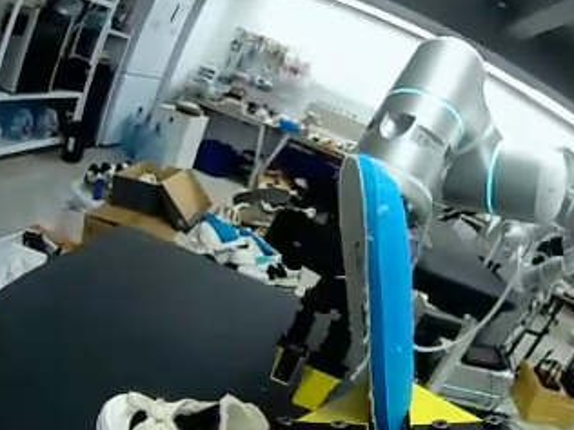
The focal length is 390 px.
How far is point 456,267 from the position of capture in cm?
146.9

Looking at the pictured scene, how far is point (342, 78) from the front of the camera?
4.68 m

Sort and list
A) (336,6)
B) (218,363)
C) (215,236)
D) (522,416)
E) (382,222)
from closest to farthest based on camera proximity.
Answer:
(382,222) → (218,363) → (215,236) → (522,416) → (336,6)

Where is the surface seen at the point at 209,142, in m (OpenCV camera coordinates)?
(-0.963, -0.873, 4.570)

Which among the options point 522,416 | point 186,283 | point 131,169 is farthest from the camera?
point 522,416

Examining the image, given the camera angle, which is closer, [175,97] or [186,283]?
[186,283]

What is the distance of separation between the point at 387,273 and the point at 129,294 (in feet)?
2.05

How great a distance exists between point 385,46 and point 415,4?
0.69 metres

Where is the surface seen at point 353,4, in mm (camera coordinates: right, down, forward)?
(670, -2677, 4306)

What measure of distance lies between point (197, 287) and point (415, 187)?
512 mm

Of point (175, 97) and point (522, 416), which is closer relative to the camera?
point (522, 416)

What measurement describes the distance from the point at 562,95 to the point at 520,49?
2.661ft

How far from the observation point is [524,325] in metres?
1.77

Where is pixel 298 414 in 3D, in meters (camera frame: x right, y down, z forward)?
(0.004, 0.276, 0.487)

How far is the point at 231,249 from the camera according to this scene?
4.353 feet

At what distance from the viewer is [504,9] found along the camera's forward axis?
3.71m

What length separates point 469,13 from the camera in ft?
12.52

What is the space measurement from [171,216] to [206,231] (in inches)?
6.57

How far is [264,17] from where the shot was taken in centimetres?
469.0

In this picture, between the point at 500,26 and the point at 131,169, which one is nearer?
the point at 131,169

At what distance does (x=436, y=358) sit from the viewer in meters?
1.72

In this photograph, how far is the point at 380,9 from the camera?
13.677 ft

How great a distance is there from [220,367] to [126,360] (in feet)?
0.47
